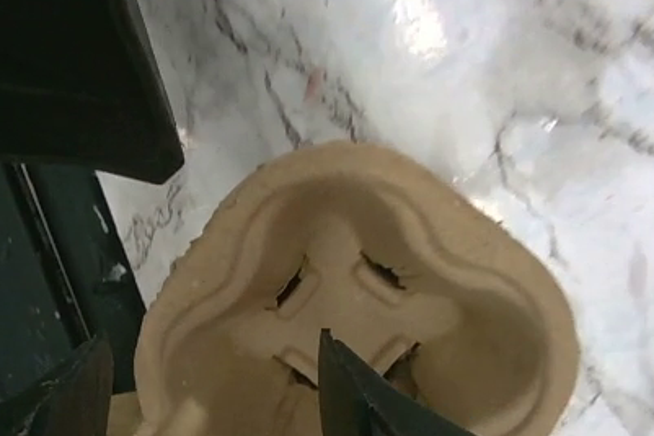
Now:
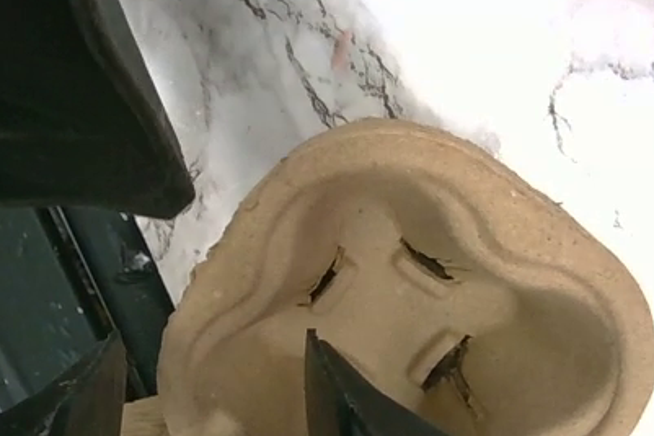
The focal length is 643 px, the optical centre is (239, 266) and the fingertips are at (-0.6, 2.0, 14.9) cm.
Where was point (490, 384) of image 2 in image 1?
[436, 384]
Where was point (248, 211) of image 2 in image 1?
[227, 209]
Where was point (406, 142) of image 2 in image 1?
[368, 155]
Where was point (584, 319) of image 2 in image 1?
[517, 320]
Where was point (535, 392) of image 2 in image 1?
[475, 390]
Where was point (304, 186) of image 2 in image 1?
[277, 189]
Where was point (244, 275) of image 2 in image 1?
[220, 267]
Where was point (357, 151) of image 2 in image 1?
[325, 159]
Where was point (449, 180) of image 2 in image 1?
[403, 189]
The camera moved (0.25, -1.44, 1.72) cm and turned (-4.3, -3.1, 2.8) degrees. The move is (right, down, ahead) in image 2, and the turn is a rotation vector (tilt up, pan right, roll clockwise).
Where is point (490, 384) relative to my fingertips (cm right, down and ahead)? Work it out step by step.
In image 1: (436, 384)
Lens distortion: small
Corrected for the turn = (436, 384) rotated by (4.3, 3.1, -2.8) degrees = (477, 326)
Shift in y = 326 - 384 = -58 px
Pixels from centre = 326 - 266 = 60 px
Depth = (focal length * move down - pixels from centre * move ahead) / shift = (643 * (-1.44) - 60 * 1.72) / (-58) = (-925.92 - 103.2) / (-58) = -1029.12 / (-58) = 17.7 cm
Right of the camera = (x - centre x) * depth / focal length = (490 - 239) * 17.7 / 643 = 6.9 cm
Down from the camera = (y - centre y) * depth / focal length = (384 - 266) * 17.7 / 643 = 3.2 cm
Offset = (right, down, depth) - fingertips = (6.9, 3.2, 17.7) - (-0.6, 2.0, 14.9) = (7.5, 1.2, 2.8) cm
Between the fingers? no
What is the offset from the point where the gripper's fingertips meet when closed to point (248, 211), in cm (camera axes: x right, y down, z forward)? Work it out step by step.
In image 1: (227, 209)
Lens distortion: small
Corrected for the turn = (227, 209) rotated by (4.3, 3.1, -2.8) degrees = (258, 160)
Shift in y = 160 - 211 = -51 px
Pixels from centre = 160 - 266 = -106 px
Depth = (focal length * move down - pixels from centre * move ahead) / shift = (643 * (-1.44) - (-106) * 1.72) / (-51) = (-925.92 - (-182.32)) / (-51) = -743.6 / (-51) = 14.6 cm
Right of the camera = (x - centre x) * depth / focal length = (248 - 239) * 14.6 / 643 = 0.2 cm
Down from the camera = (y - centre y) * depth / focal length = (211 - 266) * 14.6 / 643 = -1.2 cm
Offset = (right, down, depth) - fingertips = (0.2, -1.2, 14.6) - (-0.6, 2.0, 14.9) = (0.8, -3.2, -0.3) cm
Between the fingers? no
